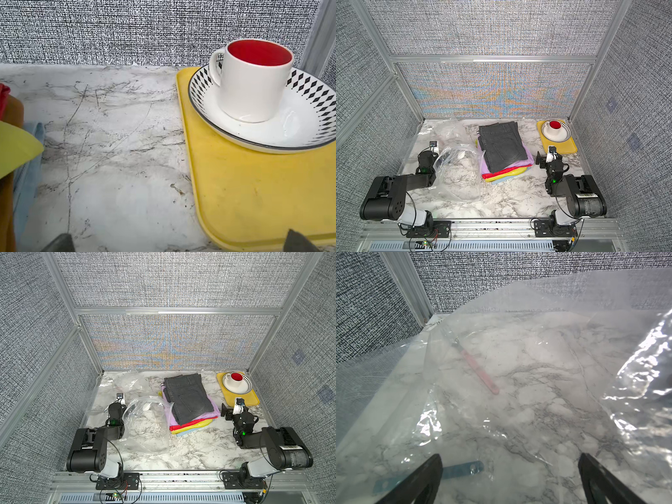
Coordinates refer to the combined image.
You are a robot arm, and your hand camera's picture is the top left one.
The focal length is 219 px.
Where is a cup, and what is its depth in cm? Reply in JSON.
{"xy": [255, 82], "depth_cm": 26.1}
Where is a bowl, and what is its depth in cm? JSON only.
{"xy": [299, 122], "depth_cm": 30.4}
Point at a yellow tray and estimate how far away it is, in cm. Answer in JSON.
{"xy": [299, 197], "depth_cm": 22.5}
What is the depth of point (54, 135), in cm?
28.9
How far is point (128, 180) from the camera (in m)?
0.238
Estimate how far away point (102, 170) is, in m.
0.247
